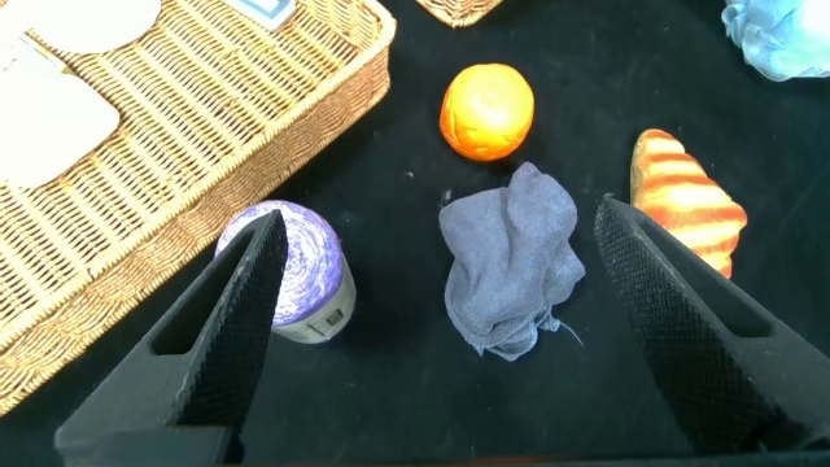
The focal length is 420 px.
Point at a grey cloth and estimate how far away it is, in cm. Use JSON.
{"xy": [516, 271], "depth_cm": 26.2}
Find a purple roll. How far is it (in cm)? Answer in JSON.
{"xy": [315, 302], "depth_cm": 20.0}
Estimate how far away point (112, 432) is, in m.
0.059
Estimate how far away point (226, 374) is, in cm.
8.0
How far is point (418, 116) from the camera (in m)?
0.363
